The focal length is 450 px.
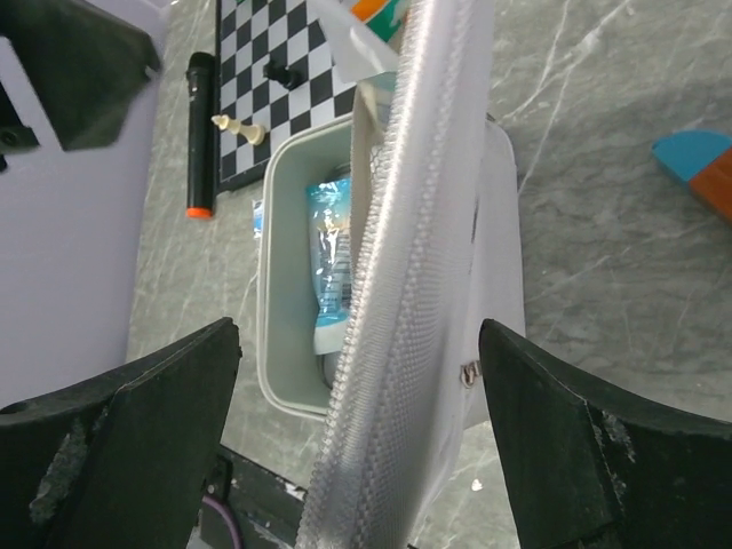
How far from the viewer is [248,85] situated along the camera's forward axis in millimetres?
589

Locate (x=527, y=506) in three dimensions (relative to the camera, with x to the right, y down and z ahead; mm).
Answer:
(34, 52, 98)

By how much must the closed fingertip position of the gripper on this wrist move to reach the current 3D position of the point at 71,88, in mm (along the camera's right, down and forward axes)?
(-108, -87, 16)

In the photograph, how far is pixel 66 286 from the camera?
74.9 centimetres

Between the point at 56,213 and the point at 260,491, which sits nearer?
the point at 260,491

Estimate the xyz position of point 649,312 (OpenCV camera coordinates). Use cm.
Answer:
(18.6, 2.7, 30.1)

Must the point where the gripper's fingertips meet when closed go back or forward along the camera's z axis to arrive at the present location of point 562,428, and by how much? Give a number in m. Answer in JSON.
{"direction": "back", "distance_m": 0.069}

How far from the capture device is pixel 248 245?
592 mm

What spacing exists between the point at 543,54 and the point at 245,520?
0.587 metres

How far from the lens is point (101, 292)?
0.791 m

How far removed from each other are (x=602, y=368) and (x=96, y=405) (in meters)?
0.321

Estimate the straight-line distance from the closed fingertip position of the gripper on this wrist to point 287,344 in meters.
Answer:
0.308

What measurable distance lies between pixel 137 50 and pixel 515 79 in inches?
12.51

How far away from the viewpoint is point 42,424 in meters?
0.062

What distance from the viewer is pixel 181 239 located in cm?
70.6

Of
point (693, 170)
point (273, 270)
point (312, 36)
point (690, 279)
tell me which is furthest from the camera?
point (312, 36)

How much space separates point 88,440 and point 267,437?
499 millimetres

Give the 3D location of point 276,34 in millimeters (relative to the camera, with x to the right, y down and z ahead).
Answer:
(-124, -299, 562)

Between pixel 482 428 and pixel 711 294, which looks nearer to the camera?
pixel 711 294

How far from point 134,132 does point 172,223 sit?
22.8cm

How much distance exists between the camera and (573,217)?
0.338 metres

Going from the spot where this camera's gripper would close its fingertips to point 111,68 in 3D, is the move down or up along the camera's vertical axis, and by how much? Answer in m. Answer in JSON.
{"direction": "up", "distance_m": 0.089}

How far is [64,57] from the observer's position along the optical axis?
161 millimetres

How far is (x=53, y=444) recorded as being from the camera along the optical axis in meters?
0.063

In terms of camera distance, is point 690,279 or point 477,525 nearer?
point 690,279

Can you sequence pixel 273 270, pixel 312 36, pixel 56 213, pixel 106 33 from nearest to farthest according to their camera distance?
pixel 106 33, pixel 273 270, pixel 312 36, pixel 56 213

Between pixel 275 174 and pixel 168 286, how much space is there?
0.380m
